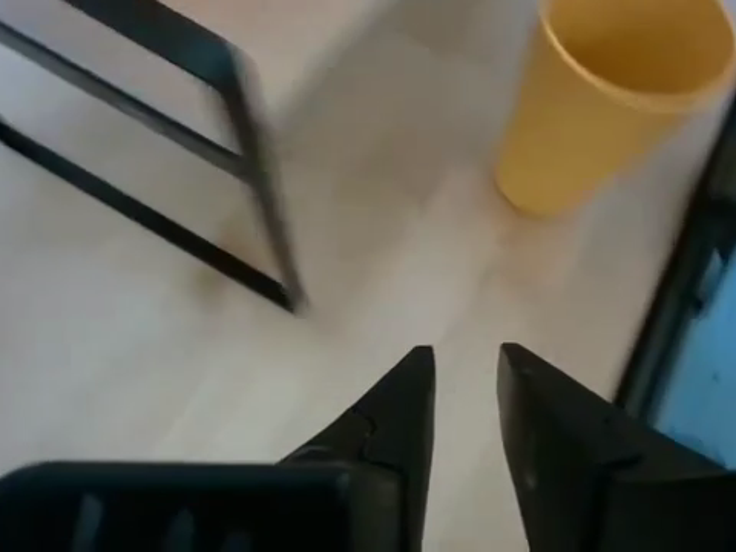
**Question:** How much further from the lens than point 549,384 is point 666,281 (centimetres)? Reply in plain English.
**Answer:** 21.1 centimetres farther.

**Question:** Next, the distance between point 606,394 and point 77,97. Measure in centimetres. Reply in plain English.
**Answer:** About 35.5 centimetres, straight-line.

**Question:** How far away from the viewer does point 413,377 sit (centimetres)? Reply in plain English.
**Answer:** I'd say 8.4 centimetres.

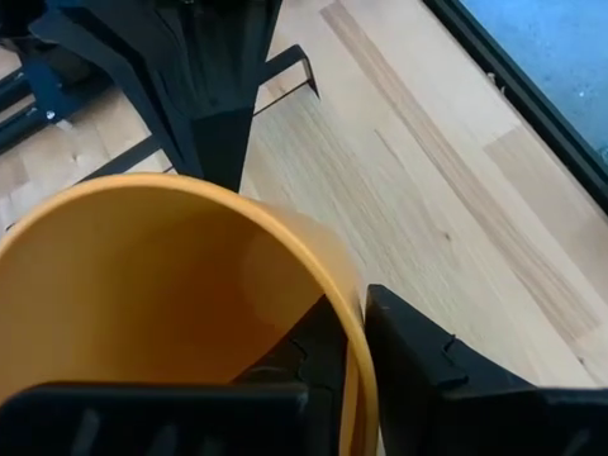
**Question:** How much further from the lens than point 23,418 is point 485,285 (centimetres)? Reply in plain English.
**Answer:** 31.1 centimetres farther.

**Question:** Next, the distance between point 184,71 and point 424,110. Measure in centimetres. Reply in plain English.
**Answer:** About 32.5 centimetres, straight-line.

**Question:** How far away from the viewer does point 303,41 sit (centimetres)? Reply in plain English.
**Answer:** I'd say 44.5 centimetres.

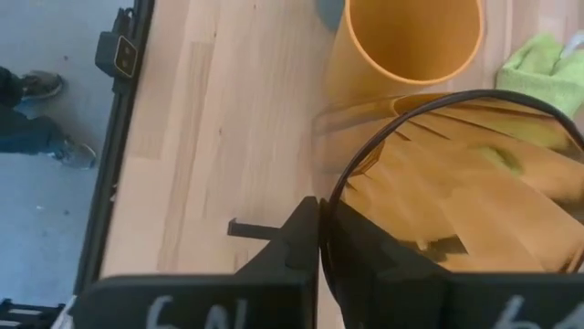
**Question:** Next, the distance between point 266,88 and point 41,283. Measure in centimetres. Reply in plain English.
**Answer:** About 121.3 centimetres, straight-line.

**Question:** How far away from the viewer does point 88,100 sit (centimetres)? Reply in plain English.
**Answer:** I'd say 115.4 centimetres.

